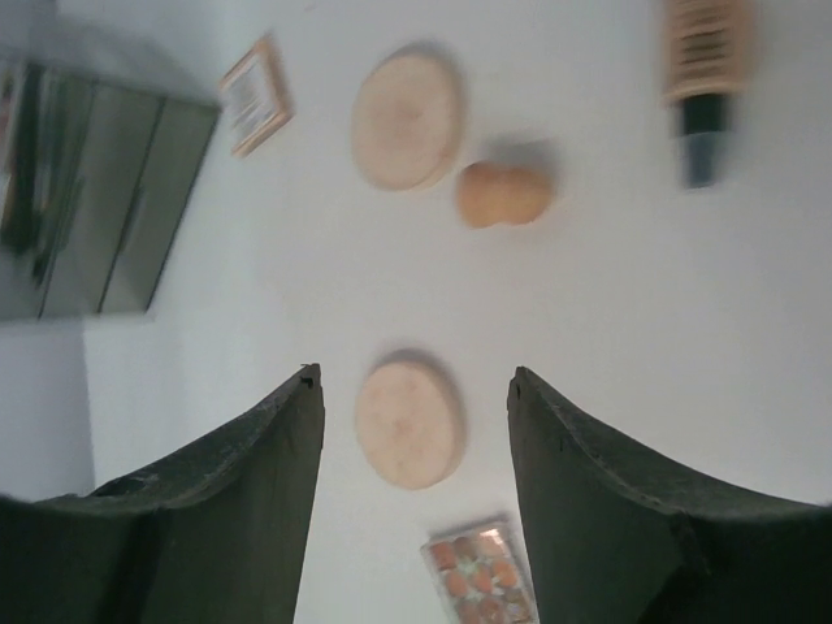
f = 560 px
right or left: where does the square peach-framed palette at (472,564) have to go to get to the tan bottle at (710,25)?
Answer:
Right
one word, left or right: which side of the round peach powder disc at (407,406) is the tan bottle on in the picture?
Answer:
Right
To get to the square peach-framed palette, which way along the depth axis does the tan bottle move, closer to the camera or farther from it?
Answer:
Farther
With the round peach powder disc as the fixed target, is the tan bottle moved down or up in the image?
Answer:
Down
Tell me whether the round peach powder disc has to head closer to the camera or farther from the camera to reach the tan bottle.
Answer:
Closer
